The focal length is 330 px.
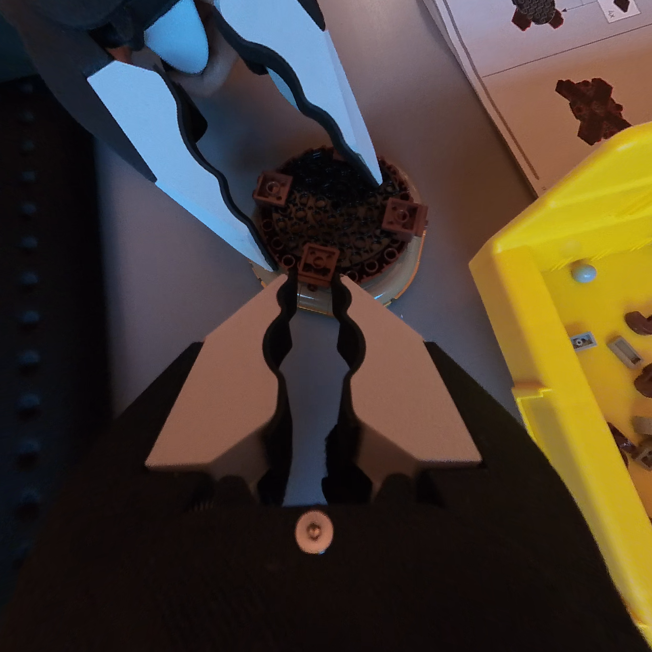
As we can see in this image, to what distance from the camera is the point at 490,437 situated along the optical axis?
71 mm

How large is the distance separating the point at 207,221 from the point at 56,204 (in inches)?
4.30

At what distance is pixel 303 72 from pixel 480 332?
0.153 metres

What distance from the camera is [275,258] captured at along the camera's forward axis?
0.159m

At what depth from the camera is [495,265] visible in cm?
13.9

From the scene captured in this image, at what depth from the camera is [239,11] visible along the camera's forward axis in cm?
11.4

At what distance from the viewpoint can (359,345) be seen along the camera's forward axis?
9.5 cm

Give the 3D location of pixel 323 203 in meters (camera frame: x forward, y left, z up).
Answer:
(0.157, 0.002, 0.061)

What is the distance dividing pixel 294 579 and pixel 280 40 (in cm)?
16.4

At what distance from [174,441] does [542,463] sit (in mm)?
74

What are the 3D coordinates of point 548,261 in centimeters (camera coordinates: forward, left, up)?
(17.0, -11.5, 3.4)

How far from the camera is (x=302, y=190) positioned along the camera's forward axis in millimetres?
159

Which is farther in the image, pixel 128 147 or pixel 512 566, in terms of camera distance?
pixel 128 147

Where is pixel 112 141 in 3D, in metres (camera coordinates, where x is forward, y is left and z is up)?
(0.123, 0.086, 0.074)

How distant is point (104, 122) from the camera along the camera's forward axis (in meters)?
0.120

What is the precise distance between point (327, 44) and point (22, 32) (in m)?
0.110

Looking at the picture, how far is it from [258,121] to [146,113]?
4.17 inches

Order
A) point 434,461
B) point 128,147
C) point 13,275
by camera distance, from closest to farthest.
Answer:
1. point 434,461
2. point 128,147
3. point 13,275

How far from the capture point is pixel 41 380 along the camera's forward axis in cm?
16.2

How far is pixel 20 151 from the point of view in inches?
7.23

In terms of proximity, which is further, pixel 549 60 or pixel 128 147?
pixel 549 60

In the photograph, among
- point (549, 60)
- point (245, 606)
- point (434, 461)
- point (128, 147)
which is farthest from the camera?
point (549, 60)

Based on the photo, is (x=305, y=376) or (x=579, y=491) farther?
(x=305, y=376)
